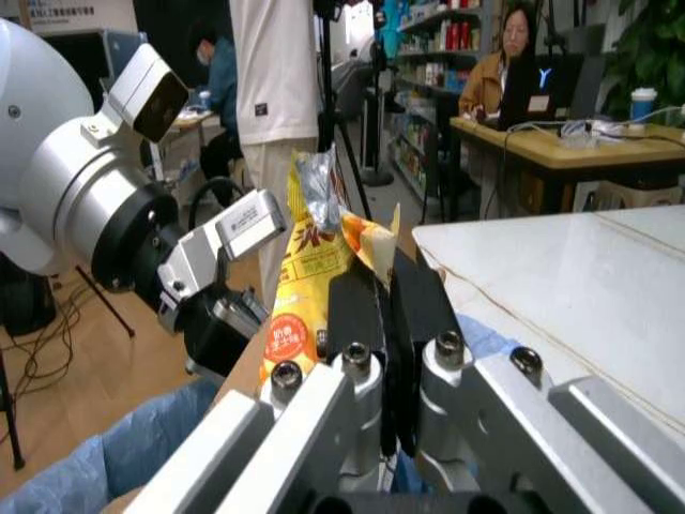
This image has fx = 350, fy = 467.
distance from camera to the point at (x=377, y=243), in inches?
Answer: 4.6
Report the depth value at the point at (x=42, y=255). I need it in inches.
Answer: 10.2
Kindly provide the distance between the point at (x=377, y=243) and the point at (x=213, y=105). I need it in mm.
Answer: 2891
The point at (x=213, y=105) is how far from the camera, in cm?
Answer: 268.4
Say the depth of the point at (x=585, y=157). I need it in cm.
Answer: 121.7
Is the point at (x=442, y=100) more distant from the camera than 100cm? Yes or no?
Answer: Yes.
